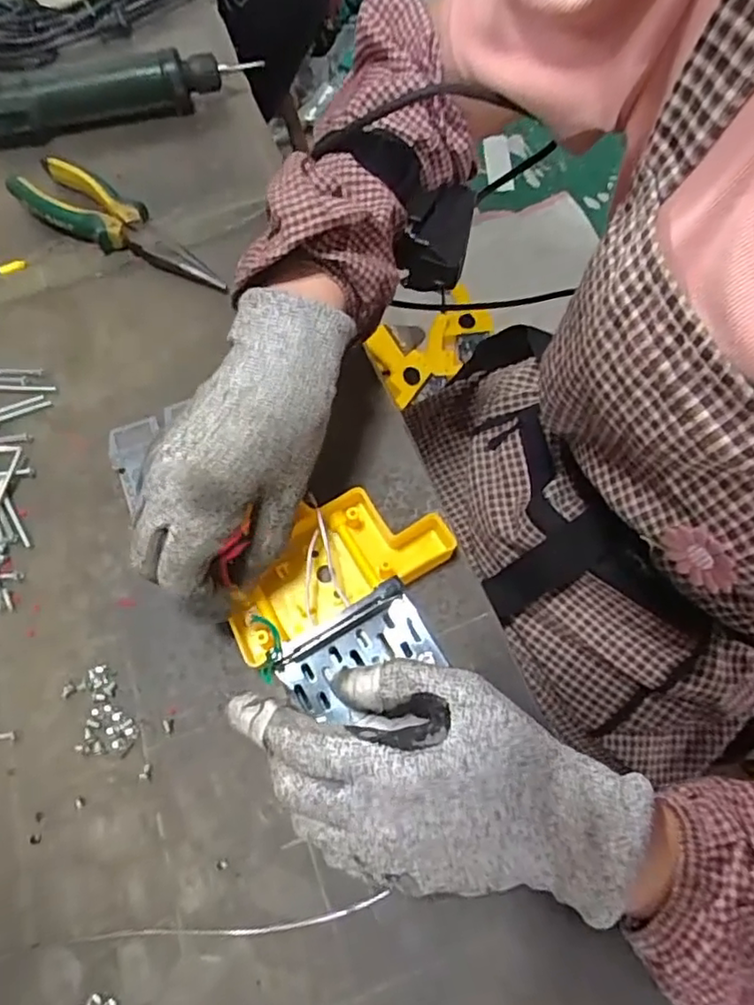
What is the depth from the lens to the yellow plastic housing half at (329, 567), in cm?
34.2
